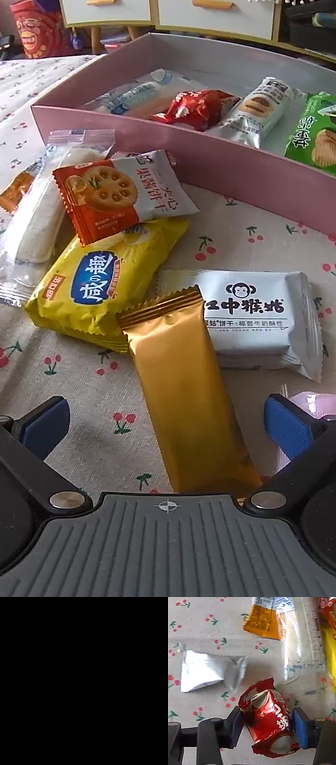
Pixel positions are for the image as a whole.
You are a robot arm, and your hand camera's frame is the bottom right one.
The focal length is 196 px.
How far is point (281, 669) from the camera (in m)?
0.191
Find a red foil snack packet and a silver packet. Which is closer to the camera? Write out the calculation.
Red foil snack packet: pixel (269, 719), depth ≈ 13.5 cm
Silver packet: pixel (211, 671), depth ≈ 16.0 cm
Comparison: 13.5 < 16.0
Closer: red foil snack packet
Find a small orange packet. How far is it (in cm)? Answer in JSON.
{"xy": [264, 614], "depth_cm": 19.9}
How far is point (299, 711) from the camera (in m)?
0.130
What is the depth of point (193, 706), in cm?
16.0
